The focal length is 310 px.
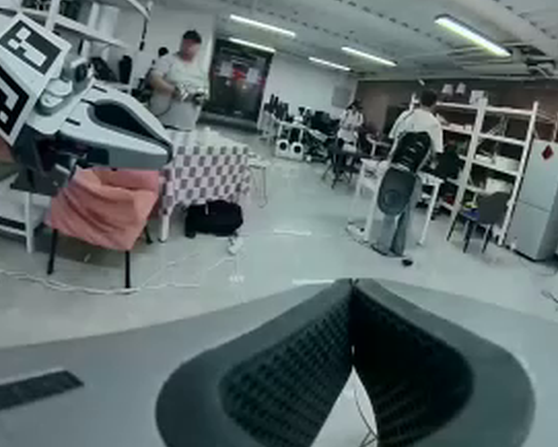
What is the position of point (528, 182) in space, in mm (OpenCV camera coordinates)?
(4310, -475, 4424)

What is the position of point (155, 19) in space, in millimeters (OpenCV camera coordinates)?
(-3571, -5117, 7145)

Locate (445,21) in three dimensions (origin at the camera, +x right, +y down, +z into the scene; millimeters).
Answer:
(2393, -2869, 3472)

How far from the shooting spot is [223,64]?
7.53m

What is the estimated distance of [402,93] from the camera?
6880 millimetres

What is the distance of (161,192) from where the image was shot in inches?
124.20

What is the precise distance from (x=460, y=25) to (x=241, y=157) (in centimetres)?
374.3

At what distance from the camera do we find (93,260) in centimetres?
274.1

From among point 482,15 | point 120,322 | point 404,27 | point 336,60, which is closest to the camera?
point 120,322

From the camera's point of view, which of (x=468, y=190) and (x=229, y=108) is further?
(x=229, y=108)

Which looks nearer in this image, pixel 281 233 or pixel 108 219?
pixel 108 219

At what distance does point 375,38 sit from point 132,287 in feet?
23.41

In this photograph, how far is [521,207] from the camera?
15.011 feet

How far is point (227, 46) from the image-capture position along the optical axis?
24.088ft

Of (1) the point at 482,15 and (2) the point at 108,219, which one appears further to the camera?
(1) the point at 482,15

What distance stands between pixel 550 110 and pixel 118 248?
728.4 centimetres

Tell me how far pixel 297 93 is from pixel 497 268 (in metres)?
6.21

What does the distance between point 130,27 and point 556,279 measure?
10.60 m

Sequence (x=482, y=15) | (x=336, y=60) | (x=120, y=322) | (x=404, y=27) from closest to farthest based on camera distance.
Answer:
(x=120, y=322), (x=482, y=15), (x=404, y=27), (x=336, y=60)

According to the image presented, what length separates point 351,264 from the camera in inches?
146.00

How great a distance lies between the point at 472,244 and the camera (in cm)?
494.4

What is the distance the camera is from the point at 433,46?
5872 mm

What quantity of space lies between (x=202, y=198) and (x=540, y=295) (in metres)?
4.38
